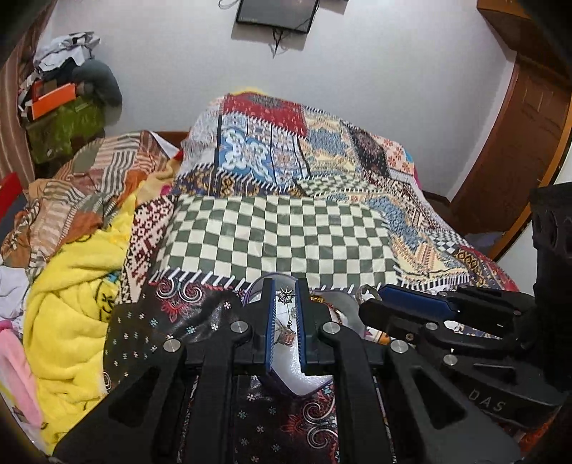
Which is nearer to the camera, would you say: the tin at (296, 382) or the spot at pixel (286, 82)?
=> The closer one is the tin at (296, 382).
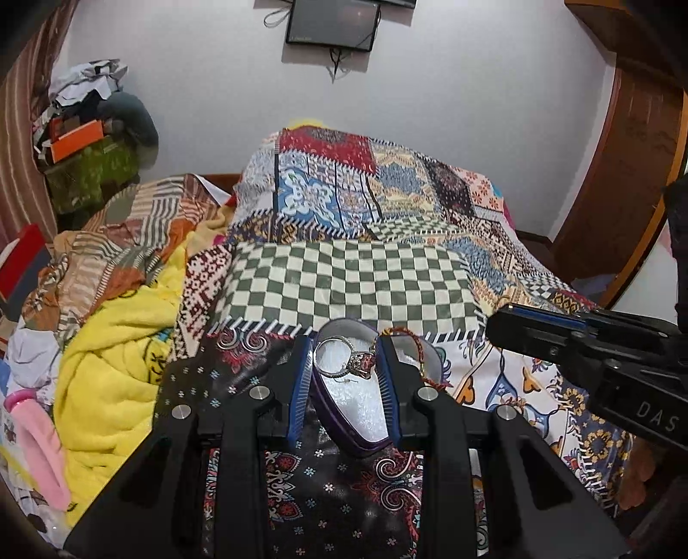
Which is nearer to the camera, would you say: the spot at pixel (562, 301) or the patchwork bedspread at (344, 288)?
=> The closer one is the patchwork bedspread at (344, 288).
